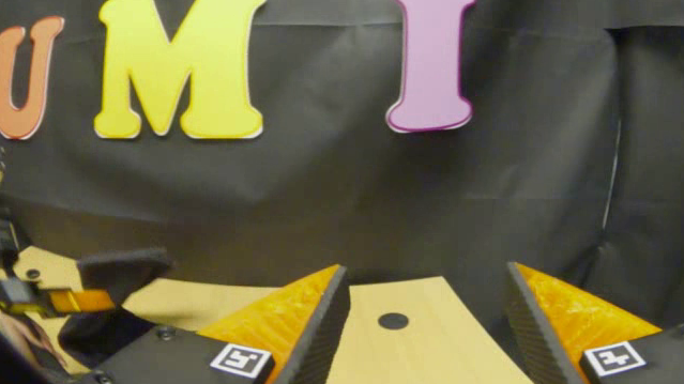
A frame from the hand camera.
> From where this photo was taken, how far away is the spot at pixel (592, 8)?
The camera is 48.0 centimeters from the spot at pixel (592, 8).
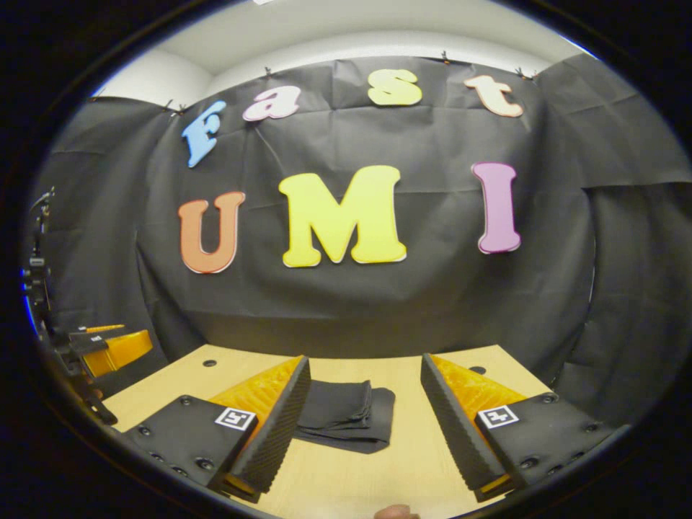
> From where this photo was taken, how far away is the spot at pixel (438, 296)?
The camera is 61.3 centimeters from the spot at pixel (438, 296).
